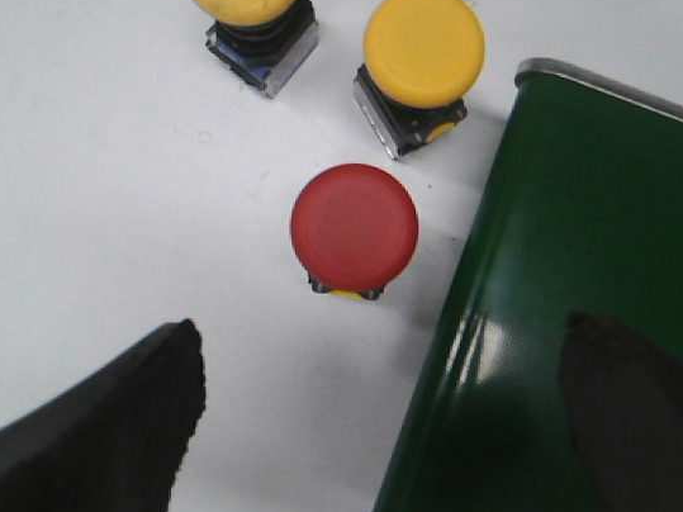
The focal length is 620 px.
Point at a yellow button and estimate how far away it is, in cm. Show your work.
Position in the image: (425, 44)
Endpoints: (364, 47), (483, 47)
Apparent size = 483 − 364 = 119 px
Actual size ≈ 3.7 cm
Depth = focal length × actual size ÷ apparent size = 620 × 3.7 ÷ 119 = 19.3 cm
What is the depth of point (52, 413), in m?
0.08
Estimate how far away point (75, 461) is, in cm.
7.4
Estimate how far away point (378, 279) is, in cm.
18.2
